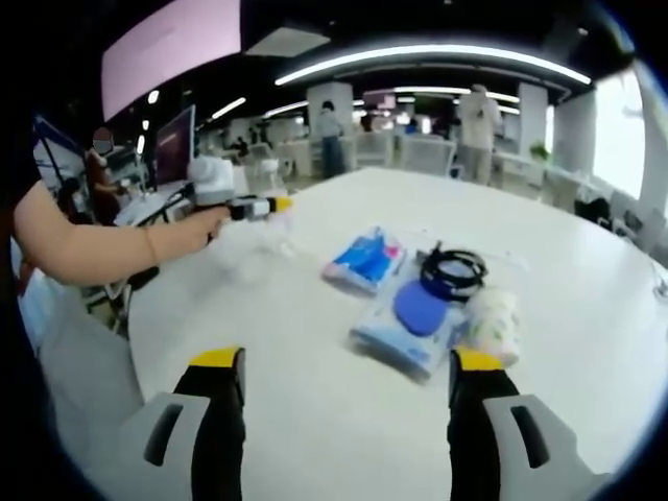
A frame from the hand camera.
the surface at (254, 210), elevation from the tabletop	11.9cm.
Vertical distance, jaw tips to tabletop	10.9cm.
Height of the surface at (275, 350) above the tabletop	0.0cm.
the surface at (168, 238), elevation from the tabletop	13.4cm.
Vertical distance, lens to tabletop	22.5cm.
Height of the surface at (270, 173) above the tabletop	15.9cm.
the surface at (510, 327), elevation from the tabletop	5.7cm.
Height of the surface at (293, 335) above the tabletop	0.0cm.
